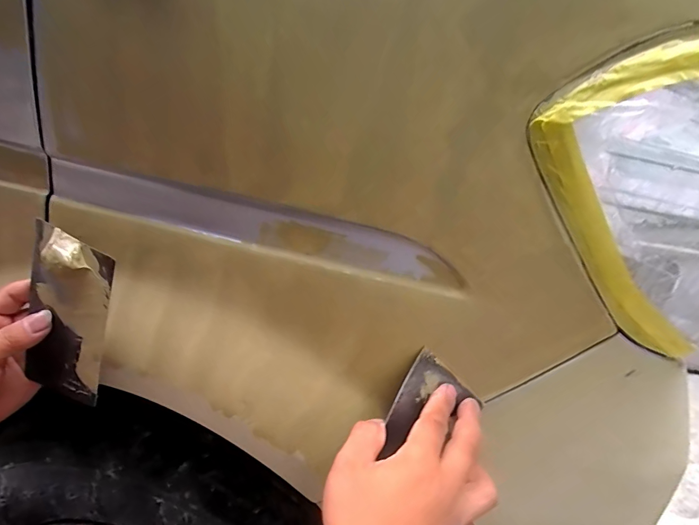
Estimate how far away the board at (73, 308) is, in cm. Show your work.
Edges: (76, 238), (61, 393)
Actual size ≈ 12.3 cm
Size in pixels = √((76 - 61)² + (393 - 238)²) = 156 px
Focal length ≈ 380 px
Distance = focal length × actual size / size in pixels = 380 × 12.3 / 156 = 30.0 cm
